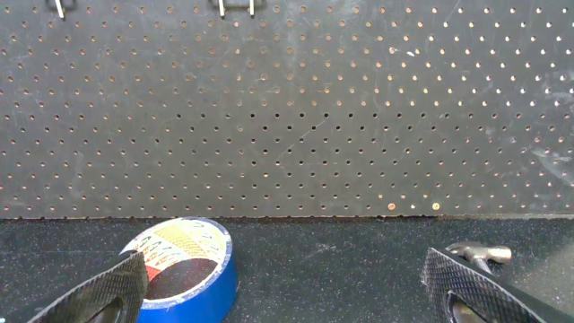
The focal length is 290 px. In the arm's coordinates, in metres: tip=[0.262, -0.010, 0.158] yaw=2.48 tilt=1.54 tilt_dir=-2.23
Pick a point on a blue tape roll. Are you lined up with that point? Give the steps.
Blue tape roll: at (202, 305)
Where the gripper would land, going straight down: below the picture
Offset right in the picture ≈ -0.062 m
Offset up in the picture ≈ 0.058 m
Picture right, in the arm's axes = (cos(yaw), sin(yaw)) = (cos(2.48), sin(2.48)) = (-0.789, 0.614)
Picture up, in the arm's axes = (-sin(yaw), cos(yaw)) = (-0.614, -0.789)
Move = offset right × picture right + offset up × picture up = -0.062 × (-0.789, 0.614) + 0.058 × (-0.614, -0.789) = (0.013, -0.084) m
New position = tip + move = (0.262, -0.010) + (0.013, -0.084) = (0.275, -0.094) m
Distance to move = √(0.013² + (-0.084)²) = 0.085 m
Lined up (within 0.02 m)? 0.085 ≥ 0.02, so no
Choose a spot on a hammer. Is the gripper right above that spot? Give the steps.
Hammer: at (471, 250)
Where the gripper would land, going straight down: below the picture
Offset right in the picture ≈ 0.173 m
Offset up in the picture ≈ 0.130 m
Picture right, in the arm's axes = (cos(yaw), sin(yaw)) = (cos(2.48), sin(2.48)) = (-0.789, 0.614)
Picture up, in the arm's axes = (-sin(yaw), cos(yaw)) = (-0.614, -0.789)
Move = offset right × picture right + offset up × picture up = 0.173 × (-0.789, 0.614) + 0.130 × (-0.614, -0.789) = (-0.216, 0.004) m
New position = tip + move = (0.262, -0.010) + (-0.216, 0.004) = (0.046, -0.006) m
Distance to move = √((-0.216)² + 0.004²) = 0.216 m
Lined up (within 0.02 m)? 0.216 ≥ 0.02, so no
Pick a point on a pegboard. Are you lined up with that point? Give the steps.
Pegboard: at (321, 107)
Where the gripper would land, going straight down: below the picture
Offset right in the picture ≈ 0.032 m
Offset up in the picture ≈ 0.220 m
Picture right, in the arm's axes = (cos(yaw), sin(yaw)) = (cos(2.48), sin(2.48)) = (-0.789, 0.614)
Picture up, in the arm's axes = (-sin(yaw), cos(yaw)) = (-0.614, -0.789)
Move = offset right × picture right + offset up × picture up = 0.032 × (-0.789, 0.614) + 0.220 × (-0.614, -0.789) = (-0.160, -0.154) m
New position = tip + move = (0.262, -0.010) + (-0.160, -0.154) = (0.102, -0.164) m
Distance to move = √((-0.160)² + (-0.154)²) = 0.222 m
Lined up (within 0.02 m)? 0.222 ≥ 0.02, so no
